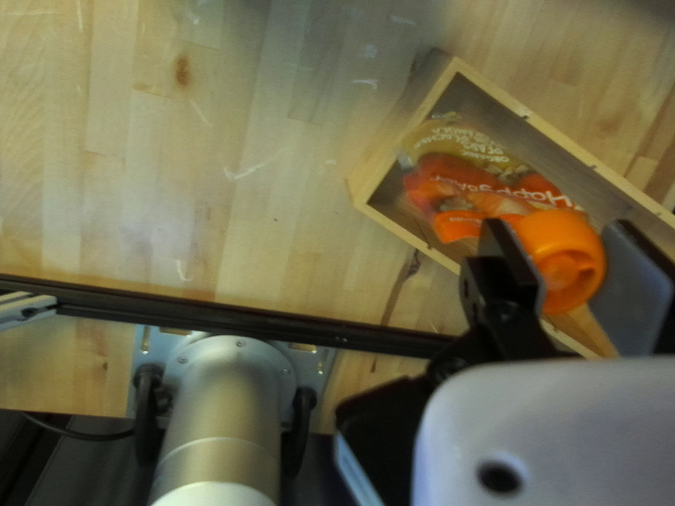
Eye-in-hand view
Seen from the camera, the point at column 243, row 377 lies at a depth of 472 millimeters.
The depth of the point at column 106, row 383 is 490 millimeters.
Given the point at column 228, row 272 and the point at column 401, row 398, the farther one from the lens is the point at column 228, row 272.
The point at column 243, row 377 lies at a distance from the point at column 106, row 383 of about 136 millimeters.
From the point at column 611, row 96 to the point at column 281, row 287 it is 333 millimeters.
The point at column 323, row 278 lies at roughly 459 millimeters from the camera.
